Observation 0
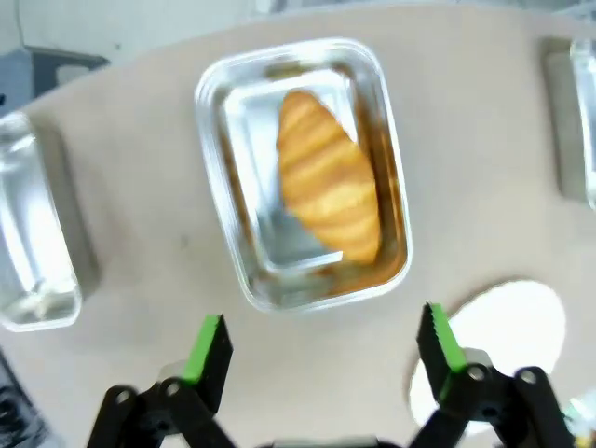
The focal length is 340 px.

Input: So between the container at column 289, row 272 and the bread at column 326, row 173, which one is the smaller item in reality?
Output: The bread.
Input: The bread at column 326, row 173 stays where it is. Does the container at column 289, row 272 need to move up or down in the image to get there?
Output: Up.
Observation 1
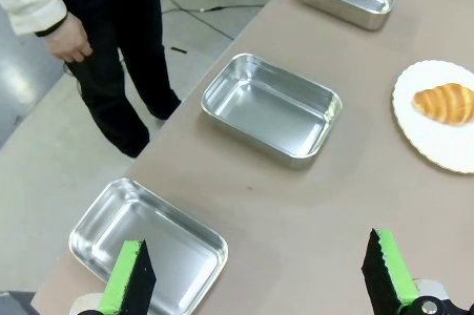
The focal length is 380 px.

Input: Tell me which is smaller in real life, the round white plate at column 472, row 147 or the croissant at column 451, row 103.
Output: The croissant.
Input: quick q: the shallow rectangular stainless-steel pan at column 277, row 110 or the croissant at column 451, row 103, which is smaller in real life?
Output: The croissant.
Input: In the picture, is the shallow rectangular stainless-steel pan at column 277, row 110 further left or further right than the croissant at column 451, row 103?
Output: Left.
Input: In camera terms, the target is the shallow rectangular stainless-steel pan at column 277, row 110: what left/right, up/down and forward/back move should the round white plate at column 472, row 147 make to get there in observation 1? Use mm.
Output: Left: 322 mm, up: 58 mm, forward: 54 mm.
